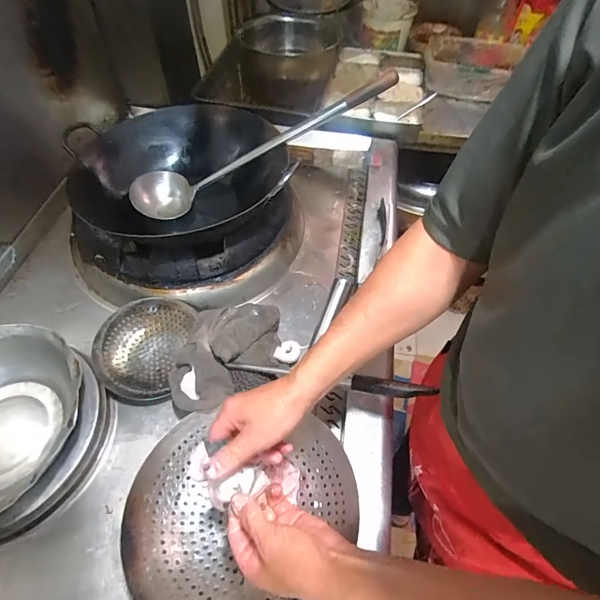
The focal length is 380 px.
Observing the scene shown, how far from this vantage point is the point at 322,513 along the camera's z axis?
1.724ft

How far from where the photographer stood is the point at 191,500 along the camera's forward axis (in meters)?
0.552

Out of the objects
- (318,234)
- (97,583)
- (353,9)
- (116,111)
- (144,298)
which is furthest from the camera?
(353,9)

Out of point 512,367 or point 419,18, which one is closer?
point 512,367

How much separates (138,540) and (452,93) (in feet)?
4.803

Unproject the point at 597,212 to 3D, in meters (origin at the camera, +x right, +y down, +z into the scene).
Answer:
(0.169, -0.050, 0.219)

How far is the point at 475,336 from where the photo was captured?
13.06 inches

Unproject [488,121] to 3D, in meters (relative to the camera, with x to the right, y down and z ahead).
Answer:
(0.159, -0.152, 0.325)

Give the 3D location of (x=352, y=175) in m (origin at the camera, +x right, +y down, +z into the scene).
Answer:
(0.143, -0.348, 1.059)

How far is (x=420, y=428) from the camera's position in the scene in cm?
57.0

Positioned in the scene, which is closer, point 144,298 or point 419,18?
point 144,298

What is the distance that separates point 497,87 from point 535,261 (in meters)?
1.277

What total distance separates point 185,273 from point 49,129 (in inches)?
20.90

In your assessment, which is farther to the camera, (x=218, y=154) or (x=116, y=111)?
(x=116, y=111)

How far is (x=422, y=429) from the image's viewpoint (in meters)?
0.566

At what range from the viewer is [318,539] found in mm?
379

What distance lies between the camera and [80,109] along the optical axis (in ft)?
2.988

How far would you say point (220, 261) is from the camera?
28.95 inches

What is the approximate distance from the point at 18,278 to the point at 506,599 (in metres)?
0.918

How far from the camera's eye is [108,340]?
686mm

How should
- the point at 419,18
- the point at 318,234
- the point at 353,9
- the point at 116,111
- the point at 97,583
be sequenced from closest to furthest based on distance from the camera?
the point at 97,583, the point at 318,234, the point at 116,111, the point at 353,9, the point at 419,18

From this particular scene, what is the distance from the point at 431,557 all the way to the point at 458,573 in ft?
1.163

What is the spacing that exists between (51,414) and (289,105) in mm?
1111
